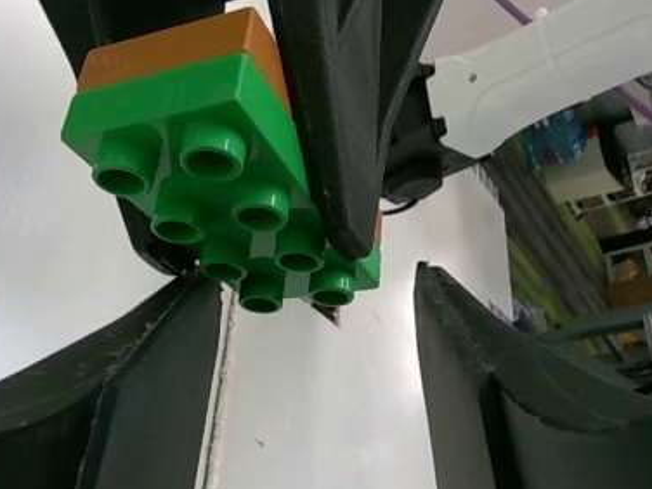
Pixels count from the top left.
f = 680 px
[request] Measure how far the green brick is from the gripper's fingertips.
[reply] It's 0.061 meters.
